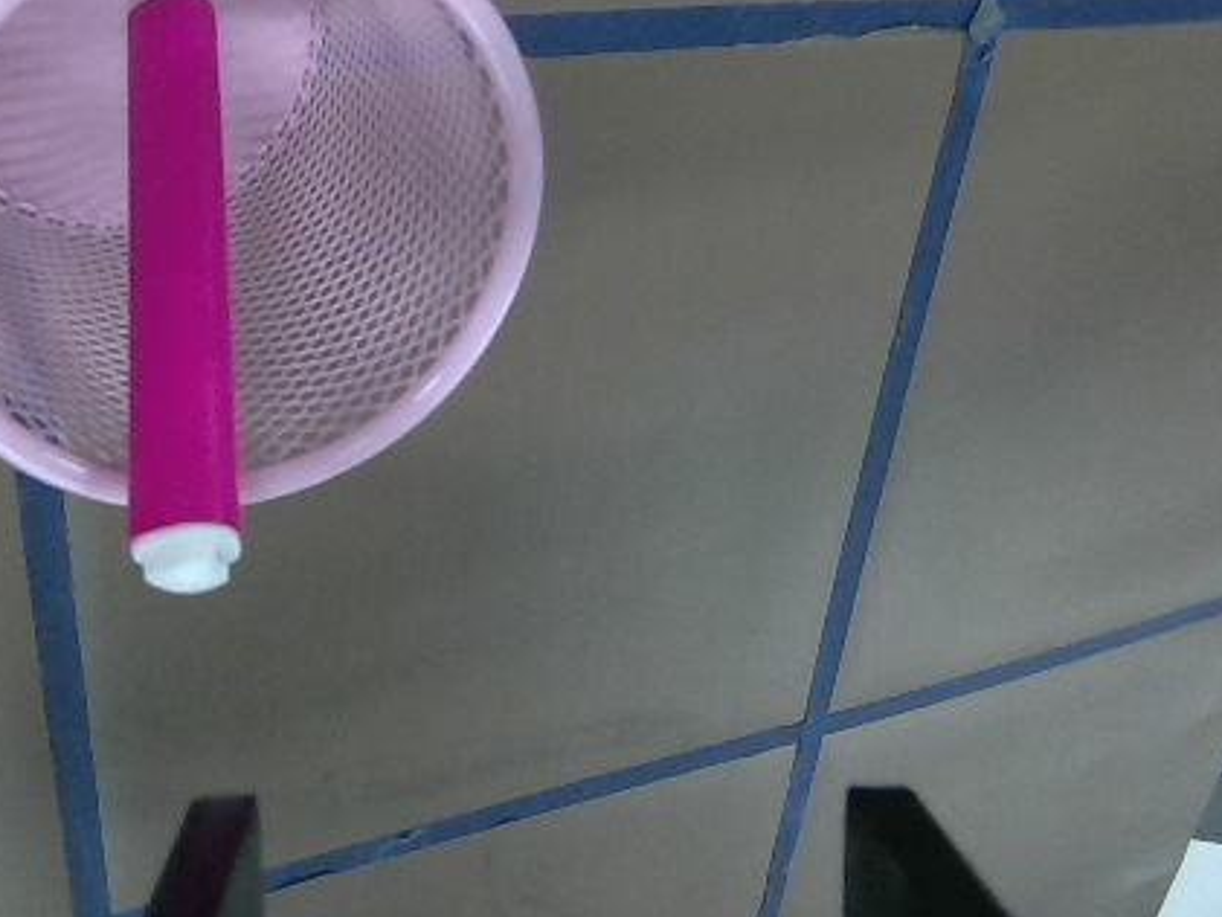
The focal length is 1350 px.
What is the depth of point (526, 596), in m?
0.38
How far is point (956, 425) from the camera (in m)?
0.41
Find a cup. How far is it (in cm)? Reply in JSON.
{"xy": [486, 224], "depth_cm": 20.4}
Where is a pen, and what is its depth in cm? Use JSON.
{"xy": [175, 280], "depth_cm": 19.5}
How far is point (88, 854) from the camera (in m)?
0.36
